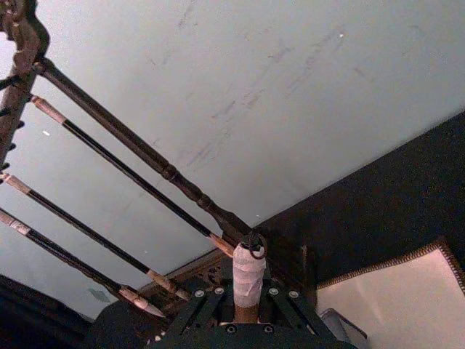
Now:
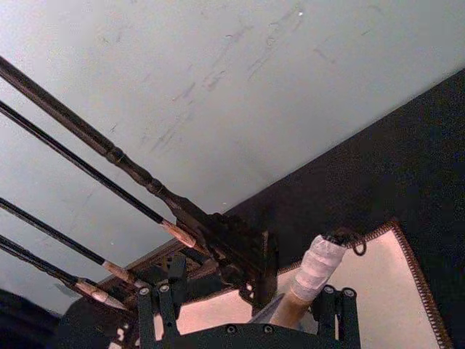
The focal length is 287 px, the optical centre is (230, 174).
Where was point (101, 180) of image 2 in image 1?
[155, 195]
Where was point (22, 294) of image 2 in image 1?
[58, 297]
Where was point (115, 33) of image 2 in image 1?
[162, 56]
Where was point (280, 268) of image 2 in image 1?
[320, 282]
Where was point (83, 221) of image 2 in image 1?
[120, 230]
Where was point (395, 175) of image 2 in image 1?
[439, 193]
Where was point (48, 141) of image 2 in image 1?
[110, 159]
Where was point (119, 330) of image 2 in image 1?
[156, 337]
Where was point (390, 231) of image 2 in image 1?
[437, 250]
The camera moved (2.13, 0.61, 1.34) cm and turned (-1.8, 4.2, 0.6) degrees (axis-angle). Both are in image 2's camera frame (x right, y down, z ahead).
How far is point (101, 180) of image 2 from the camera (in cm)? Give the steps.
Match in image 1: (155, 195)
Lens distortion: small
Corrected for the turn = (155, 195) rotated by (1.8, -4.2, -0.6) degrees = (132, 187)
Shift in x = 132 − 101 = 31 px
Pixels from centre = 132 − 230 = -98 px
Depth = (focal length × move right − pixels from centre × move ahead) ÷ shift = (287 × 2.13 − (-98) × 1.34) ÷ 31 = (611.31 − (-131.32)) ÷ 31 = 742.63 ÷ 31 = 24.0 cm
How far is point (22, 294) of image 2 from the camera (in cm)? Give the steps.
Match in image 1: (58, 297)
Lens distortion: small
Corrected for the turn = (58, 297) rotated by (1.8, -4.2, -0.6) degrees = (32, 294)
Shift in x = 32 − 22 = 10 px
Pixels from centre = 32 − 230 = -198 px
Depth = (focal length × move right − pixels from centre × move ahead) ÷ shift = (287 × 2.13 − (-198) × 1.34) ÷ 10 = (611.31 − (-265.32)) ÷ 10 = 876.63 ÷ 10 = 87.7 cm
